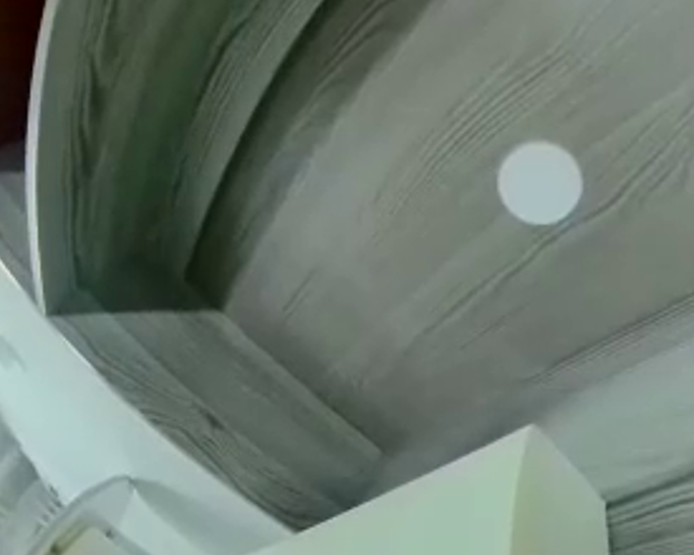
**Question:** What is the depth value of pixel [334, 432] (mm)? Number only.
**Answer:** 390

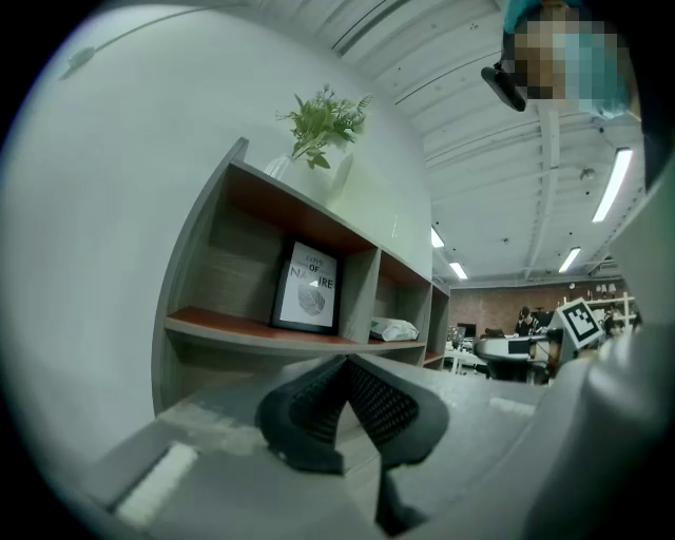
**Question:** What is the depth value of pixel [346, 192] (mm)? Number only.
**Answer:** 477

